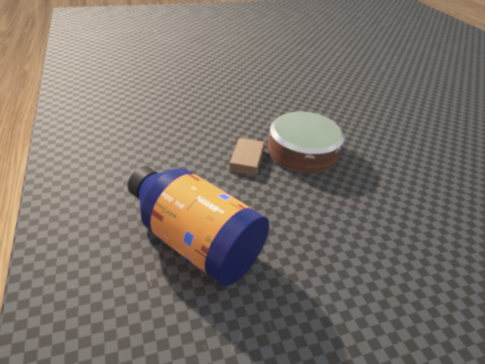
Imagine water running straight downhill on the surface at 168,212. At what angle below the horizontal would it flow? 50 degrees
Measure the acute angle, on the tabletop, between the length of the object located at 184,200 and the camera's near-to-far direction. 54 degrees
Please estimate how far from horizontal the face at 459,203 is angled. 0 degrees
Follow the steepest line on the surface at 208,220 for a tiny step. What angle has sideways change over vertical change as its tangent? 64 degrees
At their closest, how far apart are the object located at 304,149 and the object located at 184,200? 10.9 centimetres
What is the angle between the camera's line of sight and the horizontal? 41 degrees
